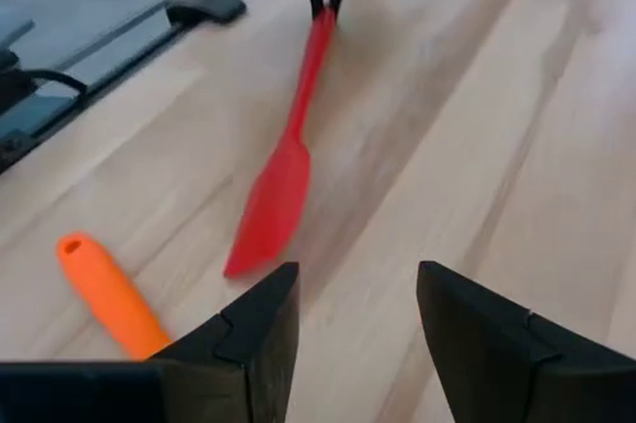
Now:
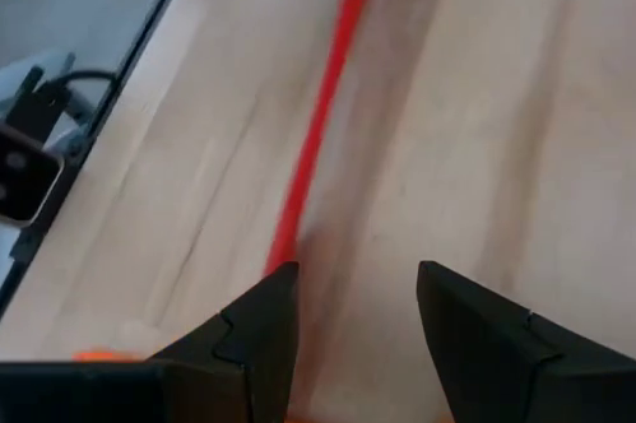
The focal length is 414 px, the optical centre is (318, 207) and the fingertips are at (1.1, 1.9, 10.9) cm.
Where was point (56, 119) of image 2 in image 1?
[7, 108]
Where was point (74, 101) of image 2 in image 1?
[34, 96]
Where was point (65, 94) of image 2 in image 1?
[29, 87]
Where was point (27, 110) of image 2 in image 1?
out of view
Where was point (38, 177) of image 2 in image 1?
out of view
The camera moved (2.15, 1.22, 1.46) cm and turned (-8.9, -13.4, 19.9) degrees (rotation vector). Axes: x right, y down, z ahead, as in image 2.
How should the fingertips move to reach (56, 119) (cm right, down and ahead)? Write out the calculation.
In image 1: (7, 108)
Lens distortion: small
Without the rotation = (7, 108) rotated by (8.9, 13.4, -19.9) degrees = (108, 143)
Parallax in x = 108 - 56 = 52 px
Pixels from centre = 108 - 318 = -210 px
Depth = (focal length * move right - pixels from centre * move ahead) / parallax = (414 * 2.15 - (-210) * 1.46) / 52 = (890.1 - (-306.6)) / 52 = 1196.7 / 52 = 23.0 cm
Right of the camera ~ -14.7 cm
Down from the camera ~ -5.0 cm
Offset = (right, down, depth) - fingertips = (-14.7, -5.0, 23.0) - (1.1, 1.9, 10.9) = (-15.8, -6.9, 12.1) cm
Between the fingers? no
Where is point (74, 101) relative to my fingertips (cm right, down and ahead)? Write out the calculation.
In image 1: (34, 96)
Lens distortion: small
Without the rotation = (34, 96) rotated by (8.9, 13.4, -19.9) degrees = (122, 124)
Parallax in x = 122 - 74 = 48 px
Pixels from centre = 122 - 318 = -196 px
Depth = (focal length * move right - pixels from centre * move ahead) / parallax = (414 * 2.15 - (-196) * 1.46) / 48 = (890.1 - (-286.16)) / 48 = 1176.26 / 48 = 24.5 cm
Right of the camera ~ -14.6 cm
Down from the camera ~ -6.4 cm
Offset = (right, down, depth) - fingertips = (-14.6, -6.4, 24.5) - (1.1, 1.9, 10.9) = (-15.7, -8.3, 13.6) cm
Between the fingers? no
